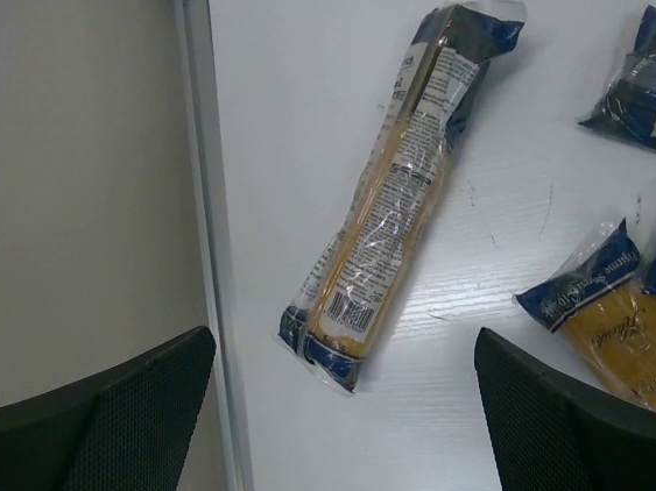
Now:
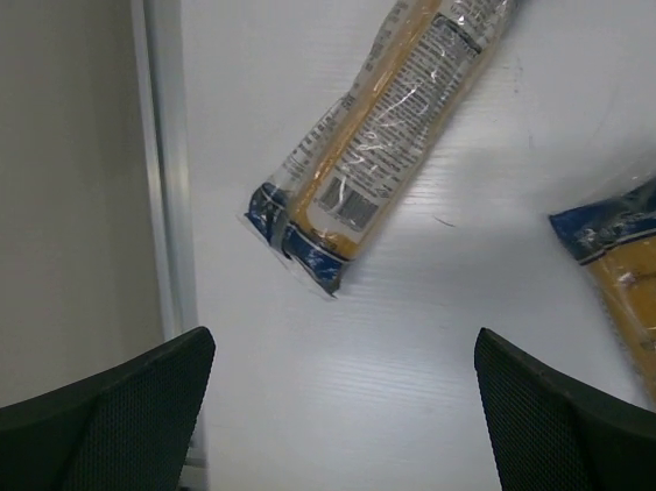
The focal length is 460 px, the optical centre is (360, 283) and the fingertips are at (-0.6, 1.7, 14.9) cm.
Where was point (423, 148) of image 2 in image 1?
[402, 259]
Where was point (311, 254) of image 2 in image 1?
[329, 358]
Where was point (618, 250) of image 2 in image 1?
[578, 315]
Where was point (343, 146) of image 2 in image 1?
[340, 267]
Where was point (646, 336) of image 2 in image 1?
[627, 390]
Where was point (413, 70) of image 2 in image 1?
[382, 204]
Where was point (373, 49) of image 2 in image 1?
[354, 195]
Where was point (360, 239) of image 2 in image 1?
[364, 338]
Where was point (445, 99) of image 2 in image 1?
[411, 220]
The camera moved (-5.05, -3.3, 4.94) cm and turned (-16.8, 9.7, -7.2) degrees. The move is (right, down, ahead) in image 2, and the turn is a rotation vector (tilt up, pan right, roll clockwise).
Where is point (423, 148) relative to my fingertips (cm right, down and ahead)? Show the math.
Match in image 1: (402, 259)
Lens distortion: small
Corrected for the turn = (402, 259) rotated by (16.8, -9.7, 7.2) degrees = (335, 119)
Parallax in x = 335 − 423 = -88 px
Pixels from centre = 335 − 360 = -25 px
Depth = (focal length × move right − pixels from centre × move ahead) / parallax = (460 × (-5.05) − (-25) × 4.94) / (-88) = (-2323 − (-123.5)) / (-88) = -2199.5 / (-88) = 25.0 cm
Right of the camera = (x − centre x) × depth / focal length = (423 − 360) × 25.0 / 460 = 3.4 cm
Down from the camera = (y − centre y) × depth / focal length = (148 − 283) × 25.0 / 460 = -7.3 cm
Offset = (right, down, depth) − fingertips = (3.4, -7.3, 25.0) − (-0.6, 1.7, 14.9) = (4.0, -9.0, 10.1) cm
Between the fingers? no
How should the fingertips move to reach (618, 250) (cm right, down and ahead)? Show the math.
Match in image 1: (578, 315)
Lens distortion: small
Corrected for the turn = (578, 315) rotated by (16.8, -9.7, 7.2) degrees = (494, 202)
Parallax in x = 494 − 618 = -124 px
Pixels from centre = 494 − 360 = 134 px
Depth = (focal length × move right − pixels from centre × move ahead) / parallax = (460 × (-5.05) − 134 × 4.94) / (-124) = (-2323 − 661.96) / (-124) = -2984.96 / (-124) = 24.1 cm
Right of the camera = (x − centre x) × depth / focal length = (618 − 360) × 24.1 / 460 = 13.5 cm
Down from the camera = (y − centre y) × depth / focal length = (250 − 283) × 24.1 / 460 = -1.7 cm
Offset = (right, down, depth) − fingertips = (13.5, -1.7, 24.1) − (-0.6, 1.7, 14.9) = (14.1, -3.4, 9.2) cm
Between the fingers? no
